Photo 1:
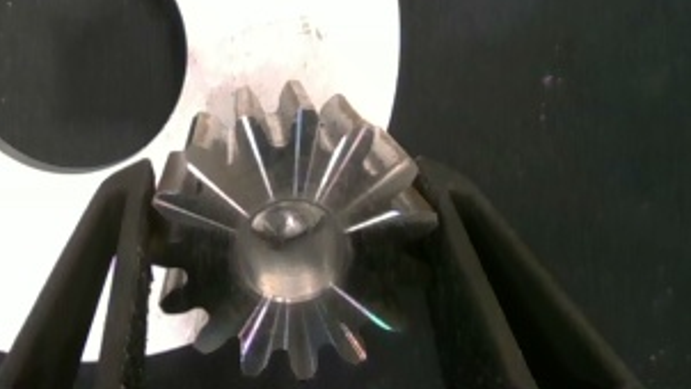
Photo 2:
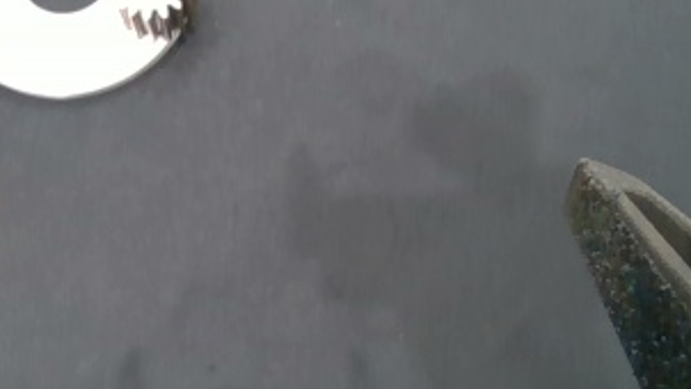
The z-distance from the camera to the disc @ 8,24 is 367 mm.
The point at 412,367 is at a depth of 357 mm.
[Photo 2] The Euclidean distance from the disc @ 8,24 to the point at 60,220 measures 109 mm.
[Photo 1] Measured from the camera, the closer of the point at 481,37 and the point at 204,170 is the point at 204,170.
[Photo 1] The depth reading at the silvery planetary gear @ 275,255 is 102 mm.
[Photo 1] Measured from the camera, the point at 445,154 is 168 mm away.
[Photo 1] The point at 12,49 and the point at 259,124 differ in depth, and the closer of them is the point at 259,124.
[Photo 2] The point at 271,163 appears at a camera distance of 373 mm.
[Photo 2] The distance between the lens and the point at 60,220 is 355 mm.
